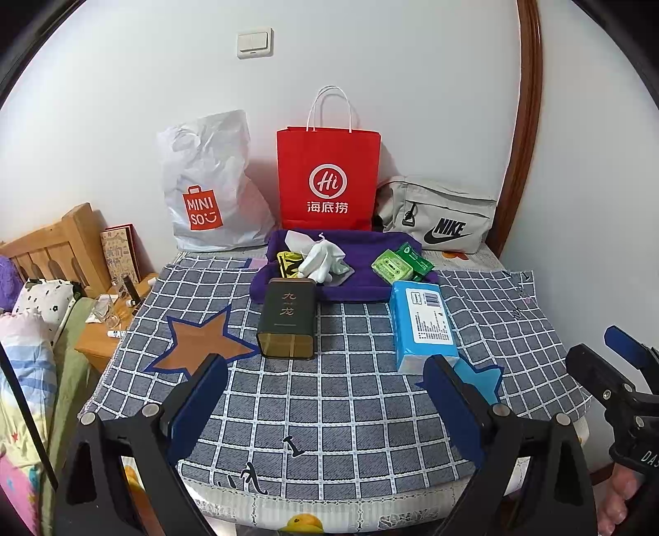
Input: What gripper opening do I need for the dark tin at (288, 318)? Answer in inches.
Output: The dark tin at (288, 318): about 3.2 in.
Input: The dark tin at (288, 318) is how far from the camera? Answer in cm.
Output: Roughly 35.3 cm from the viewpoint.
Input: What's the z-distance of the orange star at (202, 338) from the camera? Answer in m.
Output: About 0.382 m.
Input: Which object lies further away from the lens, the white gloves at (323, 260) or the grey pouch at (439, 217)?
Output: I'd go with the grey pouch.
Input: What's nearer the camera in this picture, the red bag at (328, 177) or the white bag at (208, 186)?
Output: The white bag is the nearer one.
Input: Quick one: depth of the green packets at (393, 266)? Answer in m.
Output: It's about 0.504 m away.
